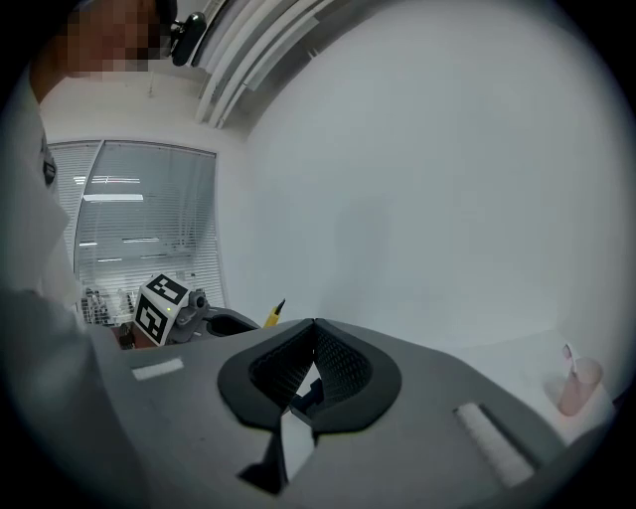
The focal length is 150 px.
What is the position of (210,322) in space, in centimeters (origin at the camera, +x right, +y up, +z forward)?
(-17.3, -11.1, 19.6)

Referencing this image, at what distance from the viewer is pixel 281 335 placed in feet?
0.261

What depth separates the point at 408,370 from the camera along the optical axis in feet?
0.160

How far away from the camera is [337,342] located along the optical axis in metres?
0.078

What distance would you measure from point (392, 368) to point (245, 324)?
0.239 meters

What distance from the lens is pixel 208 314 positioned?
0.205 meters

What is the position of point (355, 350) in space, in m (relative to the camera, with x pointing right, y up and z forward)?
(0.018, -0.049, 0.067)

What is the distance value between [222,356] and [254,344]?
0.73 inches

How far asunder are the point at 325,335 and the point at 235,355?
5.4 cm

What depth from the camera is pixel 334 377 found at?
7.8cm

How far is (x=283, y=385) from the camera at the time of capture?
0.071 metres

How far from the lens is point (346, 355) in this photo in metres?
0.071

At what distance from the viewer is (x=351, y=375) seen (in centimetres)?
6.6

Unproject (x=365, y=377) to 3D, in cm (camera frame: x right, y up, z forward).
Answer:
(2.1, -5.6, 5.5)

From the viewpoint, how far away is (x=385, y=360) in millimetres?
57
